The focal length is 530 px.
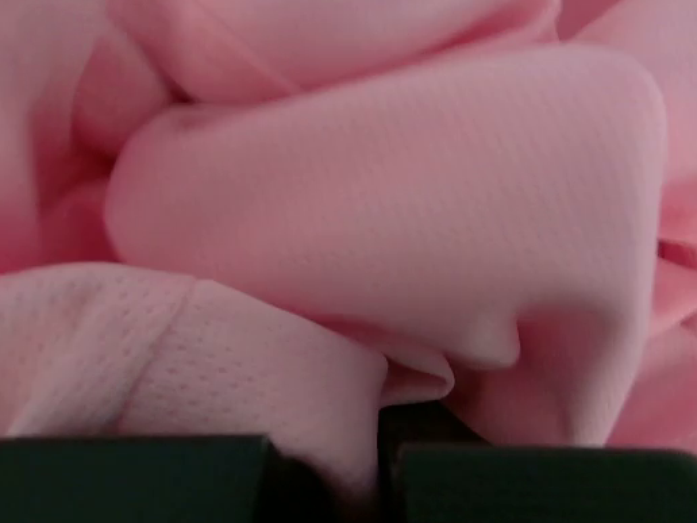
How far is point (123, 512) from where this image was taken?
0.03 m

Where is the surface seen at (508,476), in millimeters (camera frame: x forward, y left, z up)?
(32, -10, -13)

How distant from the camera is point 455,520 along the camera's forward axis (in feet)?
0.10

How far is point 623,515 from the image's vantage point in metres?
0.03

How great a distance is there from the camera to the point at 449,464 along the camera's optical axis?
0.03 m

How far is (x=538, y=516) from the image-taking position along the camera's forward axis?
3.1cm

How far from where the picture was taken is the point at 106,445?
3.5 cm

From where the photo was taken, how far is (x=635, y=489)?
0.03m

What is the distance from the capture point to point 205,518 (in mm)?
31

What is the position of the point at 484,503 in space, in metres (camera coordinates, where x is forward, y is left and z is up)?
(0.031, -0.008, -0.015)

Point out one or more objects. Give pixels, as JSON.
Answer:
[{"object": "pink cloth", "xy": [392, 203]}]
